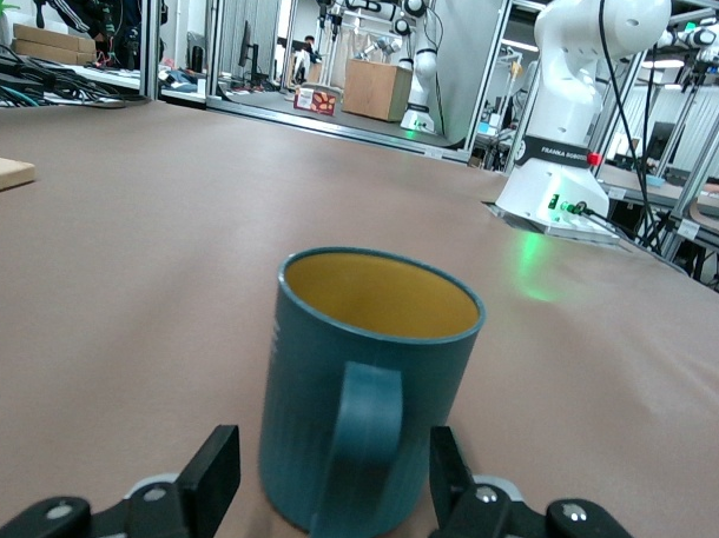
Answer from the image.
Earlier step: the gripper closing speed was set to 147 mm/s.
What's the depth of the cup seen at column 301, row 384 in this frame? Give it in metres. Digits only. Answer: 0.152
Relative to the camera, is the point at column 79, row 338 nearer than the point at column 718, row 223? Answer: yes
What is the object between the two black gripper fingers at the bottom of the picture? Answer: A blue-green mug
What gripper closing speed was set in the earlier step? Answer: 147 mm/s
What's the depth to the point at column 520, row 425? Give it in metres. Digits only. Answer: 0.268
How much distance separates the camera from the point at column 121, row 516? Give it in metres. Digits only. Answer: 0.109
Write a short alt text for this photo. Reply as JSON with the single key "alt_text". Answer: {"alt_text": "A blue-green mug with a yellow inside on a brown table, between two black gripper fingers, with a white robot arm behind."}
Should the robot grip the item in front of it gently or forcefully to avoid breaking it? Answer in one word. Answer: Gently
